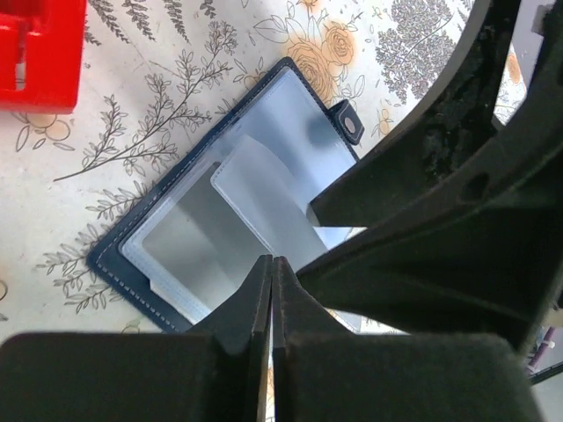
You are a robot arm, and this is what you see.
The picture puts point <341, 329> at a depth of 3.0 inches.
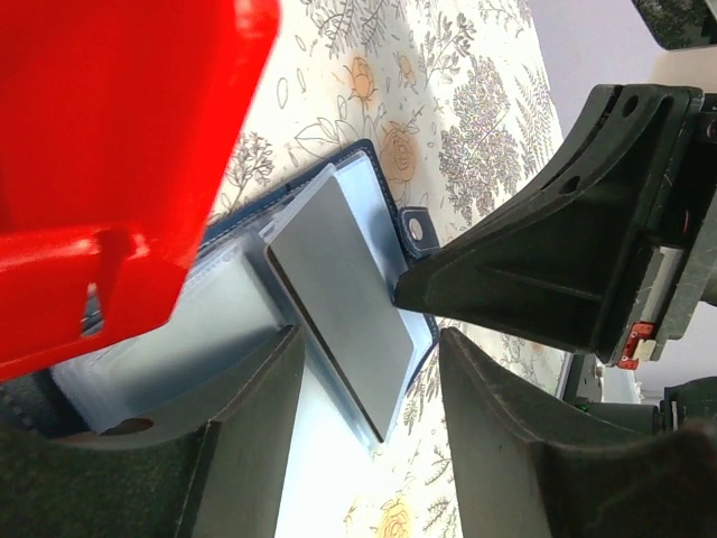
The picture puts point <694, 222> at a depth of 6.2 inches.
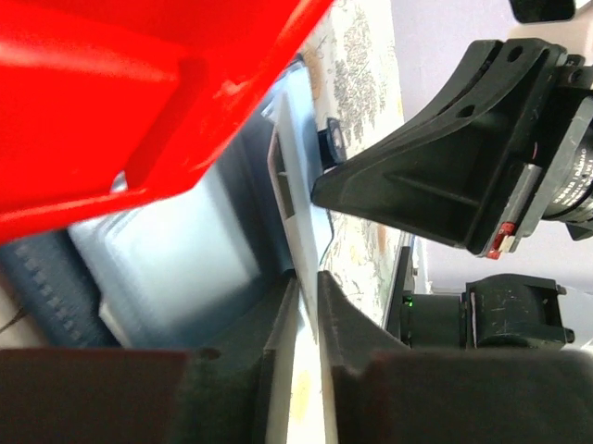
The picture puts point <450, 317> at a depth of 15.4 inches.
